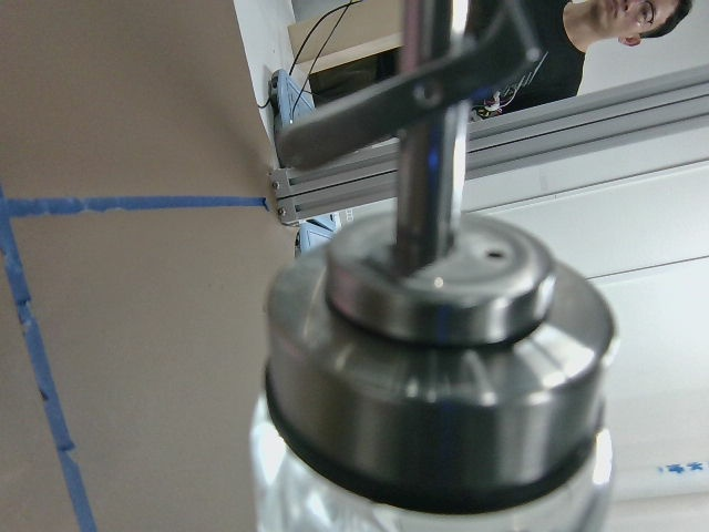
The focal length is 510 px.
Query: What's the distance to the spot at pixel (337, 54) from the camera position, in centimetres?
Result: 122.1 cm
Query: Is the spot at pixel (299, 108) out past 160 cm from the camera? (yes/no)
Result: No
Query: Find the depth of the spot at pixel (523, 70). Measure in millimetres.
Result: 130 mm
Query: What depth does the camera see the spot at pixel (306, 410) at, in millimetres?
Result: 147 mm
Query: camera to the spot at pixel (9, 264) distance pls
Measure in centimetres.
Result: 26.0 cm
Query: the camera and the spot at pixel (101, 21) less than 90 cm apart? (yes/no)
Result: Yes
